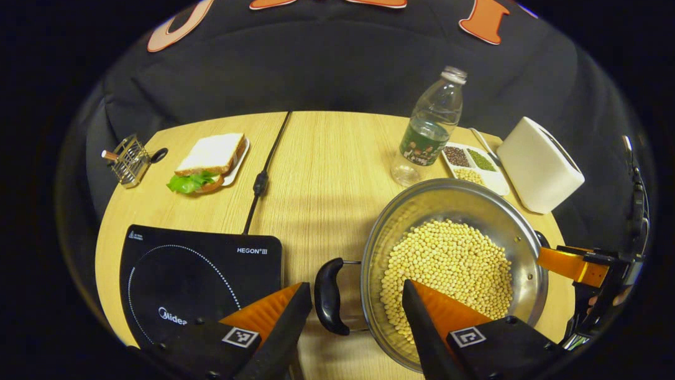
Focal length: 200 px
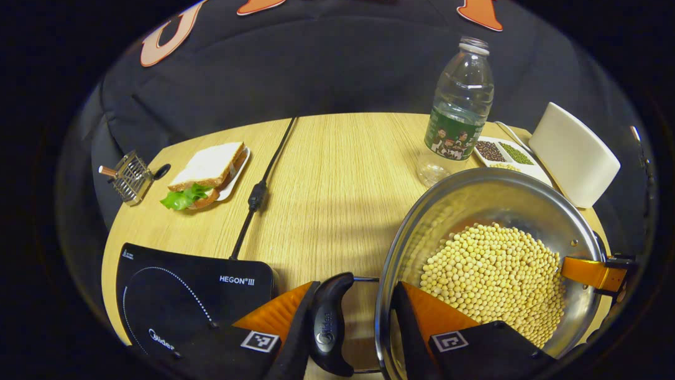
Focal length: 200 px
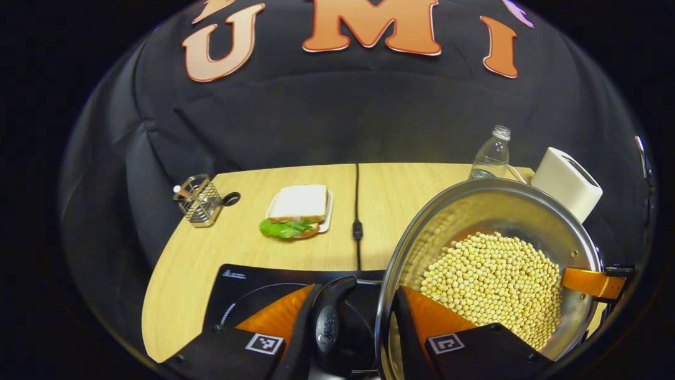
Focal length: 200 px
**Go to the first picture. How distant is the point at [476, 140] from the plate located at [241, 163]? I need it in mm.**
Around 595 mm, point to point.

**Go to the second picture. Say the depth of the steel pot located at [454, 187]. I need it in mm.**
Its depth is about 152 mm.

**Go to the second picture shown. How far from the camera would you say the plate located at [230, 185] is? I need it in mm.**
269 mm.

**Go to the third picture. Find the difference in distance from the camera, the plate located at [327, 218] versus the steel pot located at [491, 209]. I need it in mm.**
I'd say 161 mm.

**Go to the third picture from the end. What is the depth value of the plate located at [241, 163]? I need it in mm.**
Maybe 329 mm.

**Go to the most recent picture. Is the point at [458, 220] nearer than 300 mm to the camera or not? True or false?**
True.

